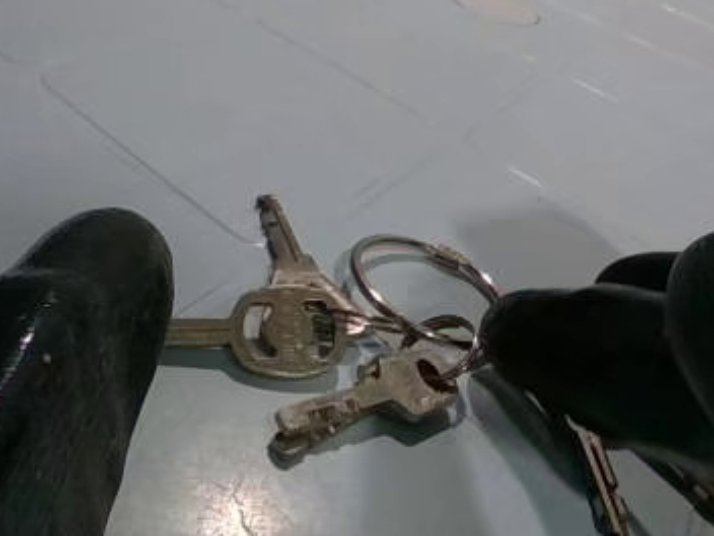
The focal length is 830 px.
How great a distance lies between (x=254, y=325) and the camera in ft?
0.59

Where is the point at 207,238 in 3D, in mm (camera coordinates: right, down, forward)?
(-36, -7, 202)

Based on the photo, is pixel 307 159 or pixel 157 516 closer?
pixel 157 516

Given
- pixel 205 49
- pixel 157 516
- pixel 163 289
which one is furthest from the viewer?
pixel 205 49

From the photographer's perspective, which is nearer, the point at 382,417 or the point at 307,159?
the point at 382,417

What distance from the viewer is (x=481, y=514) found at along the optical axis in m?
0.15

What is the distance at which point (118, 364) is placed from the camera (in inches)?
3.31

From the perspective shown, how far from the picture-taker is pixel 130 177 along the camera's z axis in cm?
21.7

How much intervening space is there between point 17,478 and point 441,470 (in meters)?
0.11

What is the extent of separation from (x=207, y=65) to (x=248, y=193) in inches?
3.46

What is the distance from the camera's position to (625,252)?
0.811ft

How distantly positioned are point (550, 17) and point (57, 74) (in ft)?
0.99

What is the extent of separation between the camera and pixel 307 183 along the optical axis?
23.6 cm

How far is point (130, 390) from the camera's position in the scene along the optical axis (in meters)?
0.09

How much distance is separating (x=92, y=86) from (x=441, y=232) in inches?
4.72

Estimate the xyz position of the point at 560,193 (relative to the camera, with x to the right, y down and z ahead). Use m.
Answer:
(0.068, -0.025, 0.270)

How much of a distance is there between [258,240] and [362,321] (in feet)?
0.13

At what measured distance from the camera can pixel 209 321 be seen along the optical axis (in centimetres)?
17.2

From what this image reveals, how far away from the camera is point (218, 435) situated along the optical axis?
0.15m

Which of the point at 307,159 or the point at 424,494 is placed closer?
the point at 424,494

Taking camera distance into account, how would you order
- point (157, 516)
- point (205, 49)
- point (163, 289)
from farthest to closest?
point (205, 49) > point (157, 516) > point (163, 289)

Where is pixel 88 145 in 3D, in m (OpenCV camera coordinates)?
(-0.074, -0.034, 0.226)

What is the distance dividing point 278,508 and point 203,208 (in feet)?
0.30
